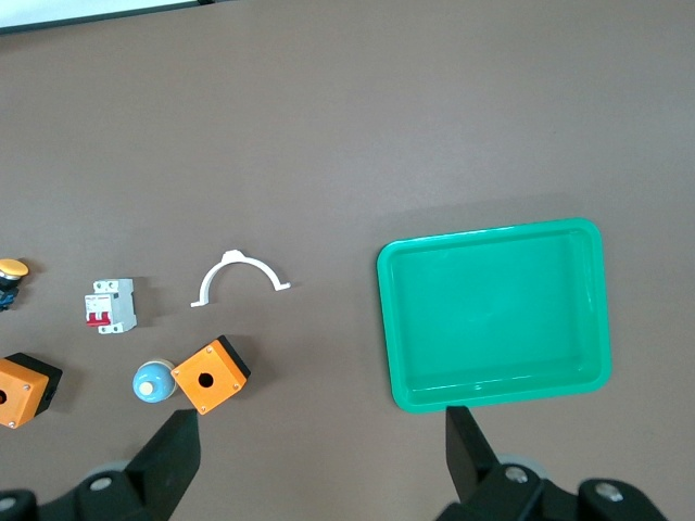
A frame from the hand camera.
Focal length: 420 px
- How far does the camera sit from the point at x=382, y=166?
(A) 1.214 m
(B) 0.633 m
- (B)
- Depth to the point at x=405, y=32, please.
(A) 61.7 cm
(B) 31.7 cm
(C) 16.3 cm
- (A)
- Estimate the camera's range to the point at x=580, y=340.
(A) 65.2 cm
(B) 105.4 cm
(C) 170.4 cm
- (A)
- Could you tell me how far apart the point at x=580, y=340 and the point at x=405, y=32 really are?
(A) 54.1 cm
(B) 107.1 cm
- (A)
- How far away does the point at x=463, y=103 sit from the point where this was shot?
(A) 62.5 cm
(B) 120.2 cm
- (A)
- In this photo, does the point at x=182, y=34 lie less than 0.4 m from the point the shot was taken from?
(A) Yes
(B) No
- (B)
